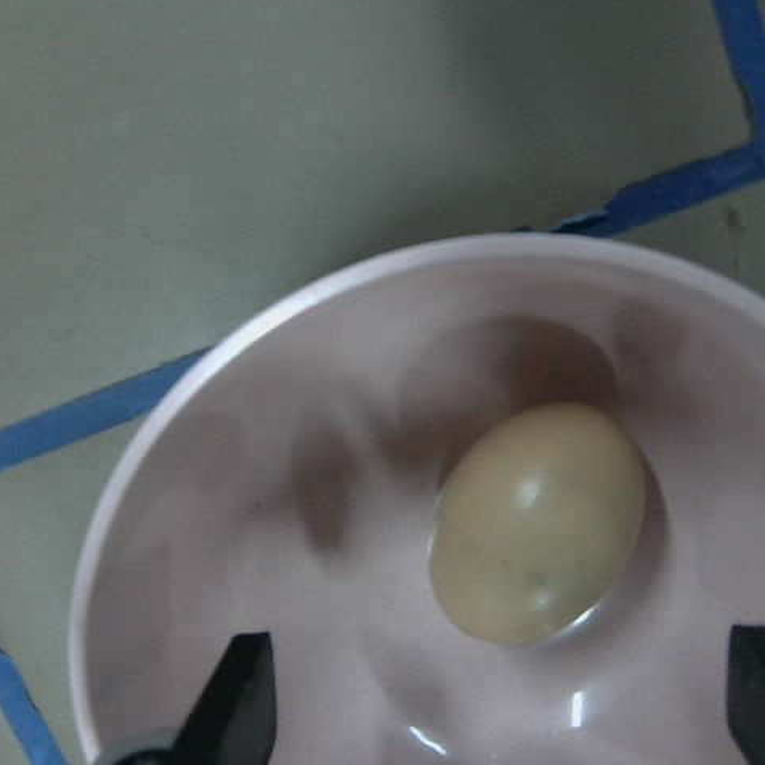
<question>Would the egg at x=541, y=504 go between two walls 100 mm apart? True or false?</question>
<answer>True.</answer>
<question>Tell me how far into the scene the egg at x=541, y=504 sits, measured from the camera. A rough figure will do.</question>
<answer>Roughly 15 cm.</answer>
